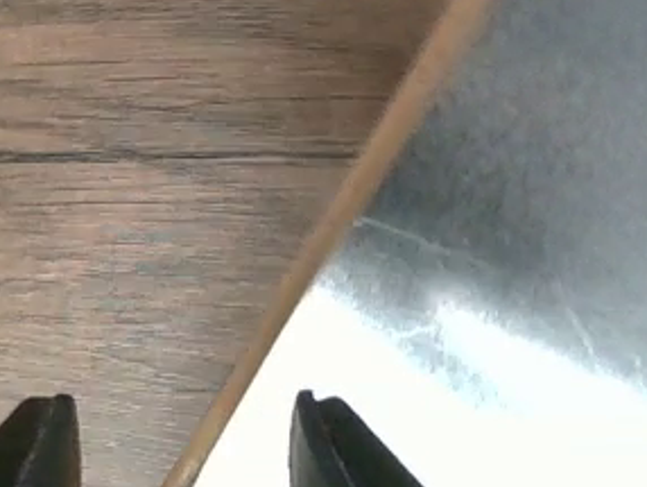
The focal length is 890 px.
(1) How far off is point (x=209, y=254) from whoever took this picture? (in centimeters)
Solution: 14 cm.
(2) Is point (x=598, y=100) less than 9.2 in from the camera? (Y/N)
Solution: Y.
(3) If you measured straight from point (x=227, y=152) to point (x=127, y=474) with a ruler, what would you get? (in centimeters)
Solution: 6 cm.
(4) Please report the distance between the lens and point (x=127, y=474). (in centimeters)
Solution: 16 cm.
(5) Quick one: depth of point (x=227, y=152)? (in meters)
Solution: 0.14 m.
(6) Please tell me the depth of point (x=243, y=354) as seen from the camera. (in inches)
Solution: 6 in.
